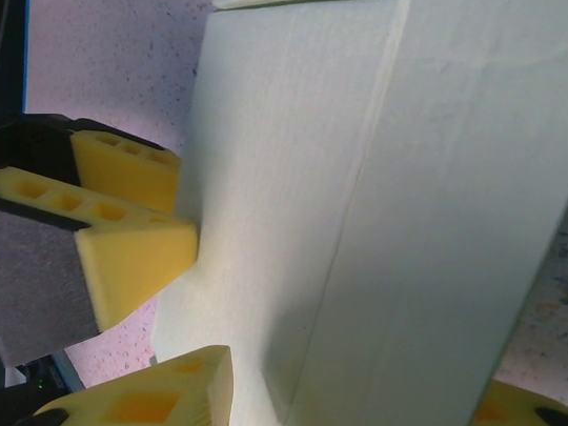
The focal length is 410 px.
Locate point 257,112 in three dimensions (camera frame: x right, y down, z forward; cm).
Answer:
(-0.7, -2.7, 11.2)

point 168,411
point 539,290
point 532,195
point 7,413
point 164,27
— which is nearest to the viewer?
point 532,195

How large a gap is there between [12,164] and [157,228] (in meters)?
0.077

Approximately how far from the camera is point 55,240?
111 millimetres

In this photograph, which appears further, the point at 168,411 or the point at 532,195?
the point at 168,411

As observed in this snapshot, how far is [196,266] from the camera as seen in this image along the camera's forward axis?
5.55 inches

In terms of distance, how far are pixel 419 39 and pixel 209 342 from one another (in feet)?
0.343

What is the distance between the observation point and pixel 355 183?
0.076 meters

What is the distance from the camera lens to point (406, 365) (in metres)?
0.061

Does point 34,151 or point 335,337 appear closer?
point 335,337

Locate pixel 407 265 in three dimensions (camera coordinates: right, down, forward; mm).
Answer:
(19, 8, 62)

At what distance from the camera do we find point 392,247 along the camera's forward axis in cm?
6.5

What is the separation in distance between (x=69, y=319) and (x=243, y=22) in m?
0.100

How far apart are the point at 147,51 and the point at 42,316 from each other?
0.206 meters

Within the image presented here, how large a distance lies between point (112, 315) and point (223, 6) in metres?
0.101

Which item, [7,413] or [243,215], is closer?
[243,215]

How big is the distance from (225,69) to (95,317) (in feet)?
0.275

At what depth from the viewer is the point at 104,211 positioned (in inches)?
5.07

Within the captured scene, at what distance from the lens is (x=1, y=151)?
0.503 ft

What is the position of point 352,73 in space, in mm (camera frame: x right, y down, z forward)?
(13, -27, 79)

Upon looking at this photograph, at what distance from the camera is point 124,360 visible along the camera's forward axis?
30.9 cm

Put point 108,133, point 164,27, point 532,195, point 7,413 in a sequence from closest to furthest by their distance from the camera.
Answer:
point 532,195 < point 108,133 < point 164,27 < point 7,413

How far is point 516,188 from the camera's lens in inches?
1.93
